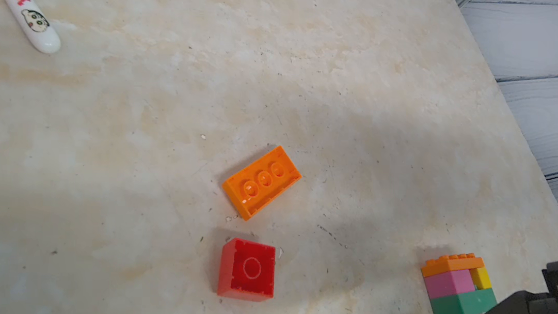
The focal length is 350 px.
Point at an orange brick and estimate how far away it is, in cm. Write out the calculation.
Position in the image: (258, 184)
Endpoints: (250, 164), (273, 199)
Span in pixels = √((273 - 250)² + (199 - 164)²) = 42 px
True span ≈ 3.1 cm
Distance = focal length × true span / span in pixels = 350 × 3.1 / 42 = 25.8 cm
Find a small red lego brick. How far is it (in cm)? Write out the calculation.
Position in the image: (248, 259)
Endpoints: (220, 265), (274, 273)
Span in pixels = √((274 - 220)² + (273 - 265)²) = 55 px
True span ≈ 3.5 cm
Distance = focal length × true span / span in pixels = 350 × 3.5 / 55 = 22.3 cm
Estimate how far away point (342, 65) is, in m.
0.419
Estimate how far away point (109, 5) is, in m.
0.270
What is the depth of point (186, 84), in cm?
28.0
